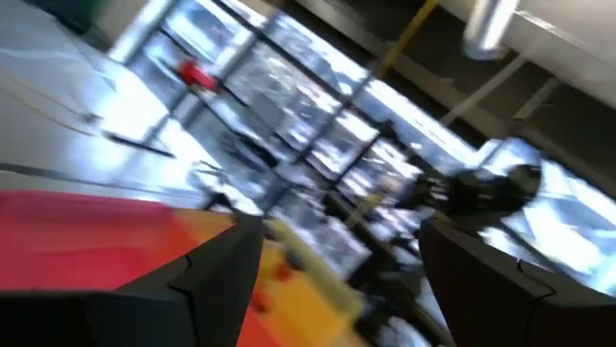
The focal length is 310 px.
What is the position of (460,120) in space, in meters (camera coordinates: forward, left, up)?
(3.320, -1.601, 0.607)

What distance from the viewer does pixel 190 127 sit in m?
3.854

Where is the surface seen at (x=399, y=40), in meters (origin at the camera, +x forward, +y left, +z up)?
(3.481, -0.999, 1.534)

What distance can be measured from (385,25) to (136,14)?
3.328 m

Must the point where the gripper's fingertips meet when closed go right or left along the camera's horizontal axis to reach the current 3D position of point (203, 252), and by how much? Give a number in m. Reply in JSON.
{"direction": "left", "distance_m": 0.037}

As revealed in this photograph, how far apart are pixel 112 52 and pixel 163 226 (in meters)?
4.904

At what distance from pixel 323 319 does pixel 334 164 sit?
307.2 cm

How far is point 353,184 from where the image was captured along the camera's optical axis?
4.663ft

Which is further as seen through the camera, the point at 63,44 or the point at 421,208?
the point at 63,44

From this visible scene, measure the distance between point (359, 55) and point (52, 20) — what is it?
3.681 m

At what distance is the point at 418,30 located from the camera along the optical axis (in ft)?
11.389

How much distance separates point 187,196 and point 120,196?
2.334 feet

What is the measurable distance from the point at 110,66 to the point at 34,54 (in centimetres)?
126.0

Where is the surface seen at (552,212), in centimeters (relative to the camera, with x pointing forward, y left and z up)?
(304.6, -239.1, -35.3)

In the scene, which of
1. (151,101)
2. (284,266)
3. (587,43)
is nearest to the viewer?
(284,266)

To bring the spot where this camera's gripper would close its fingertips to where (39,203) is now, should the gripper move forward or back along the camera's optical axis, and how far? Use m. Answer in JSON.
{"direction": "forward", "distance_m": 0.156}

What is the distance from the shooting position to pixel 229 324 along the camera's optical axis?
7.8 cm

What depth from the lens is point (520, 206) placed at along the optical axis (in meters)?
0.490

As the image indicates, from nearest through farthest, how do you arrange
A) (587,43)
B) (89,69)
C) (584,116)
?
(587,43) < (584,116) < (89,69)

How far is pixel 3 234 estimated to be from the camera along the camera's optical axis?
0.229 meters

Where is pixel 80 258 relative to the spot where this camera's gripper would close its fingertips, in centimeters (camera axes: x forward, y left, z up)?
(21.4, 25.2, -6.7)

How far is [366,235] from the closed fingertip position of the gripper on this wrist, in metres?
1.102

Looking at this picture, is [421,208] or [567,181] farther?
[567,181]

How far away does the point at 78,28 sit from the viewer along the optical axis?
3976mm

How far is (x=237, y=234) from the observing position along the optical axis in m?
0.089

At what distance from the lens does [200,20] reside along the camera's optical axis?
14.091 ft

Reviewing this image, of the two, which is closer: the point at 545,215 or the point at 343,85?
the point at 545,215
